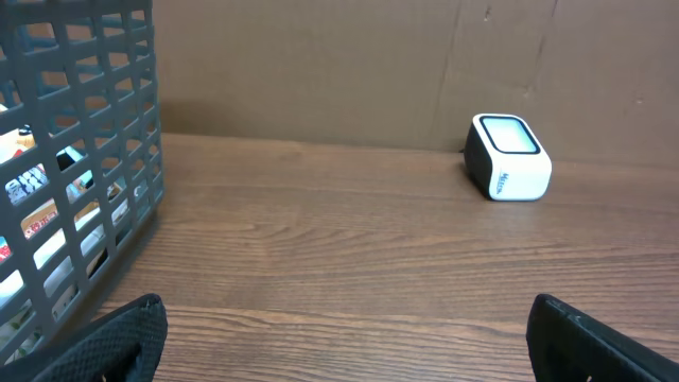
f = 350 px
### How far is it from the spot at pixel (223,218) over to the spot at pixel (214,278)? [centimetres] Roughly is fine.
Straight line: 10 centimetres.

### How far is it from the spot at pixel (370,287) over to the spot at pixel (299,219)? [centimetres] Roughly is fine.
Straight line: 13 centimetres.

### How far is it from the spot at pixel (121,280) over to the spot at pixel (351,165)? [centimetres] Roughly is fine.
Straight line: 35 centimetres.

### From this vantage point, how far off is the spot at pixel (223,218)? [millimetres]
I'd estimate 412 millimetres.

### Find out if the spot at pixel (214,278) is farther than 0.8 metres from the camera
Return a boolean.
false

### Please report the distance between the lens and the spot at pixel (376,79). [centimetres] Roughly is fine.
I'd say 58 centimetres.

